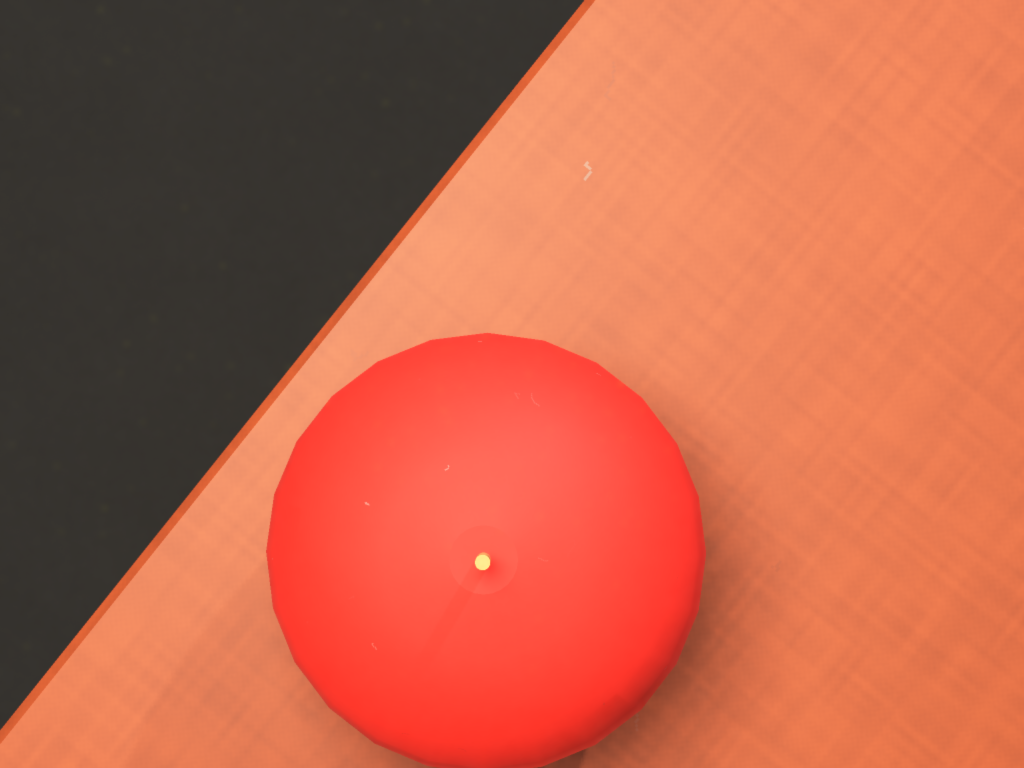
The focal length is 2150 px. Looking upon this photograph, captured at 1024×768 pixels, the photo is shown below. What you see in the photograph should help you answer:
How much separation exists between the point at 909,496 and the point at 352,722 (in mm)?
126

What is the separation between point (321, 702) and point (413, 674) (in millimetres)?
74

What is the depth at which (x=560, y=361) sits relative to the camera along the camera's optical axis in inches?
15.26

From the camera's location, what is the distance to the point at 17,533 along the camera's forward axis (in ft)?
4.13

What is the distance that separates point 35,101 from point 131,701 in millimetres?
887

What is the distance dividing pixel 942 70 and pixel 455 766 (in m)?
0.17

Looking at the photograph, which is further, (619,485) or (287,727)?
(287,727)

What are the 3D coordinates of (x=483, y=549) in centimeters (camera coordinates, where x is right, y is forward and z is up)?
(-0.5, 36.5, -2.8)

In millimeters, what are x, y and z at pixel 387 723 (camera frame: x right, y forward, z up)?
(-22, 379, -60)

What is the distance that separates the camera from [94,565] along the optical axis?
125.9 cm

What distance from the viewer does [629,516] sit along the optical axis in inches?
14.64

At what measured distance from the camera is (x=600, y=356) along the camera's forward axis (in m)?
0.44

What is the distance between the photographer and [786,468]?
1.443 ft

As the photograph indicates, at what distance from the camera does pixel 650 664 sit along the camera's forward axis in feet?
1.25

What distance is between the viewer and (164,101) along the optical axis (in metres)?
1.27

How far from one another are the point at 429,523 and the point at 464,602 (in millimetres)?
15

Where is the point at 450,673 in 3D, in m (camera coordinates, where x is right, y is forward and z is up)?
(-0.010, 0.368, -0.049)

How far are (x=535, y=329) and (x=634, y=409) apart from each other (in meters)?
0.06

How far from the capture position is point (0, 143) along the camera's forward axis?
49.94 inches

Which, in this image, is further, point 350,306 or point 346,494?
point 350,306
